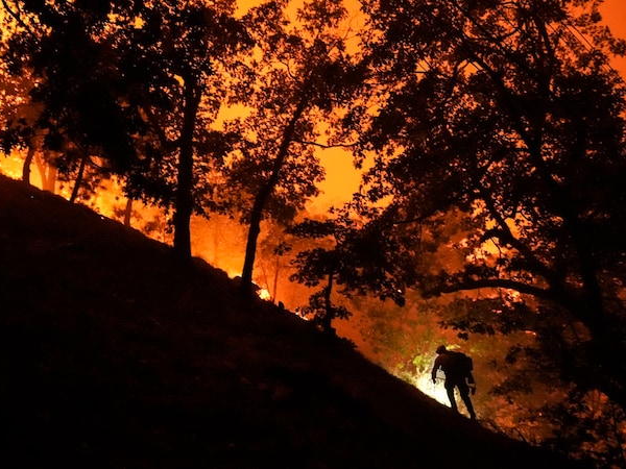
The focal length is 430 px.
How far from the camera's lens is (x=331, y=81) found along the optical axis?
13400mm

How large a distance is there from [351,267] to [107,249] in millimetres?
7890

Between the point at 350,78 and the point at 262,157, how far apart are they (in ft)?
17.3

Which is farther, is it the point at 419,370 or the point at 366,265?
the point at 419,370

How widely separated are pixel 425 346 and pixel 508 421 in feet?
29.3

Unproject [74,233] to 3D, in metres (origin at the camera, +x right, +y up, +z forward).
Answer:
(-7.87, 0.02, 13.89)

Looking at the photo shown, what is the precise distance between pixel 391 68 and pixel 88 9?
785 cm

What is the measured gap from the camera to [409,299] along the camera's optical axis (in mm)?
40239

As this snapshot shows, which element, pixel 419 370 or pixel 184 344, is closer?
pixel 184 344

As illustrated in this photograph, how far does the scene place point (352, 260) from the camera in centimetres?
1228

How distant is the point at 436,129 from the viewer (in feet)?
39.3

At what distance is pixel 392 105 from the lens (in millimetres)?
11833

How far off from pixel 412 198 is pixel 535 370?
555cm

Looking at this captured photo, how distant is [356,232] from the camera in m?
12.8

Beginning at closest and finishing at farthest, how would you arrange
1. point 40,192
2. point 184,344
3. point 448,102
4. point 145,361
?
point 145,361 < point 184,344 < point 448,102 < point 40,192

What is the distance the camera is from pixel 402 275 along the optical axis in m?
13.1

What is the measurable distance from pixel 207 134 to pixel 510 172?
1043 cm

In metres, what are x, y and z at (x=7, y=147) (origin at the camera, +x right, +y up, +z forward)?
(-5.07, 1.45, 6.95)

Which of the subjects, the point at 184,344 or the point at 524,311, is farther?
the point at 524,311

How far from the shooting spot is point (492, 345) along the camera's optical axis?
121 ft

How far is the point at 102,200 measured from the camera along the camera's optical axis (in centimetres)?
4583

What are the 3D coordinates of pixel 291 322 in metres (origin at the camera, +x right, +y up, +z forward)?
(-0.75, -3.03, 14.82)

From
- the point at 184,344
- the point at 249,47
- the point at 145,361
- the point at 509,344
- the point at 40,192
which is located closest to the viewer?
the point at 145,361
